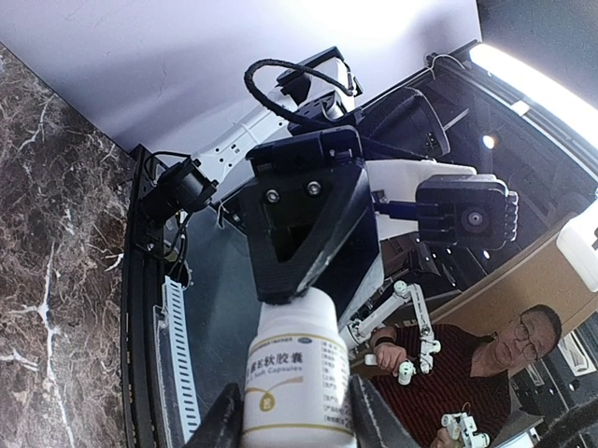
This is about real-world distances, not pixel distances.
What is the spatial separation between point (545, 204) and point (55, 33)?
406.7 centimetres

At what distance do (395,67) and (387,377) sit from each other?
98.0 cm

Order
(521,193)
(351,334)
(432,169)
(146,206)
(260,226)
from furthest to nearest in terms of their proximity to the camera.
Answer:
1. (521,193)
2. (351,334)
3. (146,206)
4. (432,169)
5. (260,226)

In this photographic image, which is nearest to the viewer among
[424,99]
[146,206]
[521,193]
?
[424,99]

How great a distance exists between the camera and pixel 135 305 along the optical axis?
0.415 meters

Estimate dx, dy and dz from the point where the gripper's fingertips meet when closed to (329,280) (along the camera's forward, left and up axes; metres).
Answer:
(0.072, -0.017, 0.025)

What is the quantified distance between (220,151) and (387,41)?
19.65 inches

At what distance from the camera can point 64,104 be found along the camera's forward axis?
0.474 meters

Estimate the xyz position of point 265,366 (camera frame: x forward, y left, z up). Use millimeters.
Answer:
(85, 7, -40)

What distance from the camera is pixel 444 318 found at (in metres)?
2.069

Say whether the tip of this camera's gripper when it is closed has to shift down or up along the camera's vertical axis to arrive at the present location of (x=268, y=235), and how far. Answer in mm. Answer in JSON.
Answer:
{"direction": "up", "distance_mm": 50}

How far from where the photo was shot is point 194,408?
38.7 centimetres

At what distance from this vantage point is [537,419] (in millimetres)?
1975

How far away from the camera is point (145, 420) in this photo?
0.307 metres

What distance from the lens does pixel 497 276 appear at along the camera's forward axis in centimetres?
201.3

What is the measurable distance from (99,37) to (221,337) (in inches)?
25.08

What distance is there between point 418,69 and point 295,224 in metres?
0.787

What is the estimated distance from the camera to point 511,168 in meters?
3.233

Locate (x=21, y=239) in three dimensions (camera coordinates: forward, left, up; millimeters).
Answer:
(287, 320, -17)

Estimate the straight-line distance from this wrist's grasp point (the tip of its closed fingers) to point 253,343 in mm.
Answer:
22

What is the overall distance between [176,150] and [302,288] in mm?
718

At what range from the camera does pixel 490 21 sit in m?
2.321

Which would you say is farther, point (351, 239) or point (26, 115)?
point (26, 115)

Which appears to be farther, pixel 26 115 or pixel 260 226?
pixel 26 115

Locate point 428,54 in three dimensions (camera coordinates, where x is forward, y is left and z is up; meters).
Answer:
(0.711, -0.361, 0.450)

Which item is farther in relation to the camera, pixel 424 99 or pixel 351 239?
pixel 424 99

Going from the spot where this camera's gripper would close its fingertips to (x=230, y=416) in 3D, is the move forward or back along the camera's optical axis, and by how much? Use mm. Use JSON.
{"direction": "back", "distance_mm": 20}
